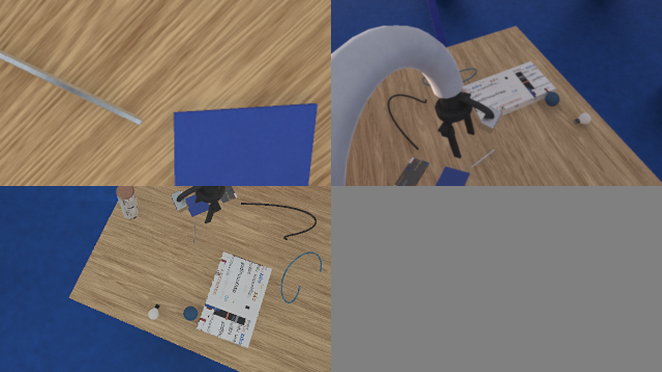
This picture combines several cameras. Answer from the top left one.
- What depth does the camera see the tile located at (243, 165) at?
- In camera coordinates, the tile located at (243, 165) has a depth of 202 mm.
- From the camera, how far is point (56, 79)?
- Point (56, 79) is at a depth of 176 mm.
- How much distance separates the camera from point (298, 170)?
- Relative to the camera, point (298, 170) sits at a depth of 207 mm.
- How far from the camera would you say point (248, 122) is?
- The camera sees point (248, 122) at a depth of 196 mm.
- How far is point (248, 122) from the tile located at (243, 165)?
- The tile located at (243, 165) lies at a distance from point (248, 122) of about 23 mm.
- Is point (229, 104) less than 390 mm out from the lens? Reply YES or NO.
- YES
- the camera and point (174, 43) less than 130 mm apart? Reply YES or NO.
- NO
